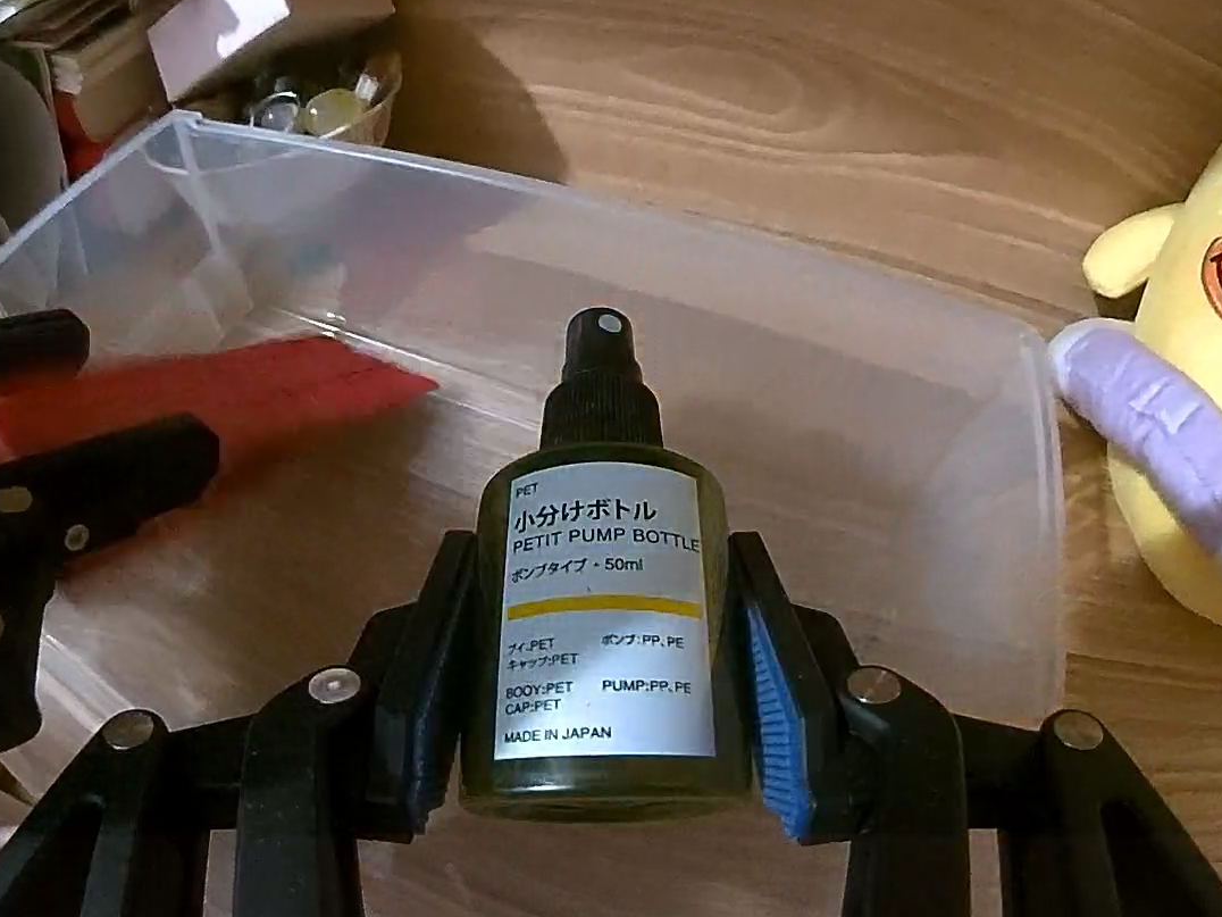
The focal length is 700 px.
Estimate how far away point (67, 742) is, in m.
0.13
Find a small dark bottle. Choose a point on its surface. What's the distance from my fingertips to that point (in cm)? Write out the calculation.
Where the fingertips would meet: at (602, 573), depth: about 12.9 cm
Small dark bottle: at (605, 710), depth: about 7.7 cm
Ahead = object depth - fingertip depth = 7.7 - 12.9 = -5.2 cm
Right of the fingertips: about 0.0 cm
Down from the fingertips: about 0.3 cm
Straight-line distance = sqrt(ahead^2 + right^2 + down^2) = sqrt((-5.2)^2 + 0.0^2 + 0.3^2) = 5.2 cm
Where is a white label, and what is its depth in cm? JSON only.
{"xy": [605, 628], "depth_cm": 8.4}
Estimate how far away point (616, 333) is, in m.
0.14
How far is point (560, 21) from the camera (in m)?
0.25
